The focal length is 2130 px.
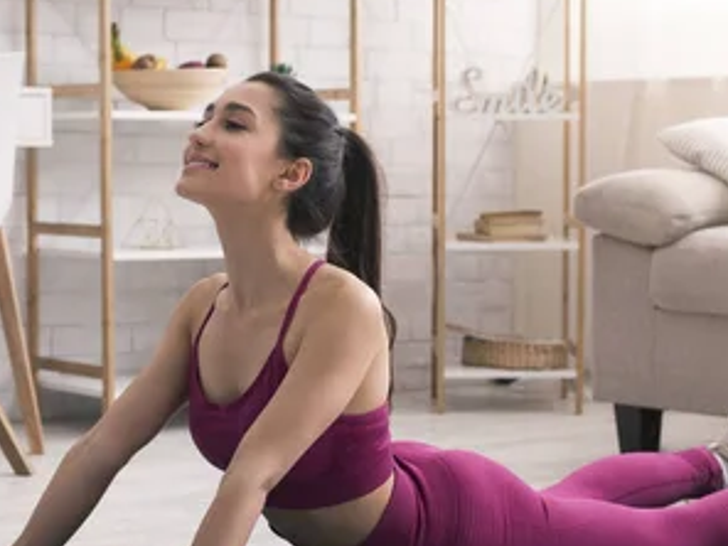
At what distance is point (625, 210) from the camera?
455 cm

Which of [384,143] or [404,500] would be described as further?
[384,143]

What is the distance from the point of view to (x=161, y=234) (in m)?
5.33

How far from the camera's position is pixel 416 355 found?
19.9 feet

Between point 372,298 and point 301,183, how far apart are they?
173 millimetres

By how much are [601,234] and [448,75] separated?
150 cm

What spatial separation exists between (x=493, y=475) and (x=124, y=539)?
95 centimetres

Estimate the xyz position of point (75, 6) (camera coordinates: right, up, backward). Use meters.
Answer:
(-0.72, 0.67, -5.30)

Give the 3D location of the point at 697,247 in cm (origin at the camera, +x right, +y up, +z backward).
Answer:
(69, 5, -444)

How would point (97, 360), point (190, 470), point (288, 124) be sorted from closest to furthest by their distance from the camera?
1. point (288, 124)
2. point (190, 470)
3. point (97, 360)

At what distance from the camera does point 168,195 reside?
5553 mm

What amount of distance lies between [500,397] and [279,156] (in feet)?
10.7

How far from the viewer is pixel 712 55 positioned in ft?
18.9

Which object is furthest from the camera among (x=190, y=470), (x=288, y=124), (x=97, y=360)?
(x=97, y=360)

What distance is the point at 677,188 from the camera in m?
4.54

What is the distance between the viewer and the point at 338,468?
273 centimetres

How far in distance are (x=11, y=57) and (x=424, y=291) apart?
2130 mm

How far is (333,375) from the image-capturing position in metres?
2.61

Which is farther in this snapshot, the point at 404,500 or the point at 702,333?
the point at 702,333

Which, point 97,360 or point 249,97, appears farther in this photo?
point 97,360

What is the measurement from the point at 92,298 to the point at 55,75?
1.90ft

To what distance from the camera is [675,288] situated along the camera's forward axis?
4475 millimetres

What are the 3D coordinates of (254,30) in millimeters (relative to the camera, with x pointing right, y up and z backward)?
(-291, 643, -5657)
